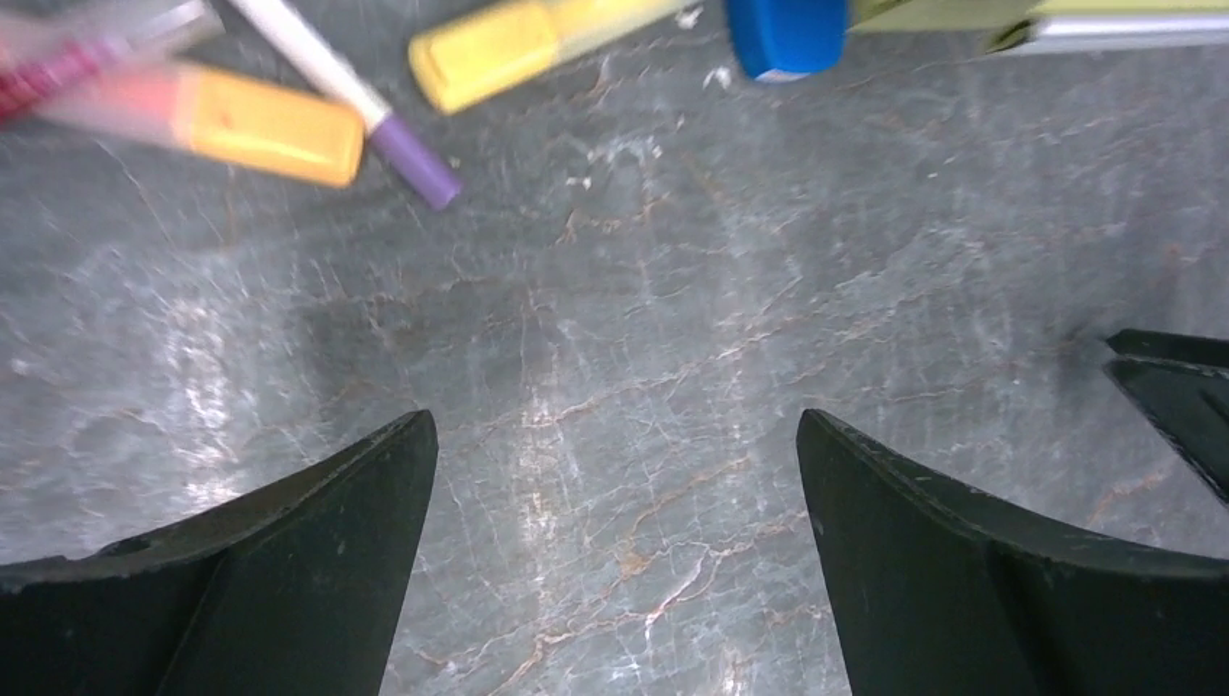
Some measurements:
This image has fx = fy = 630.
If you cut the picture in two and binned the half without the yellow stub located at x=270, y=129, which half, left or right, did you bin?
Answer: Right
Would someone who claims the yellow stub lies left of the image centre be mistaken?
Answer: No
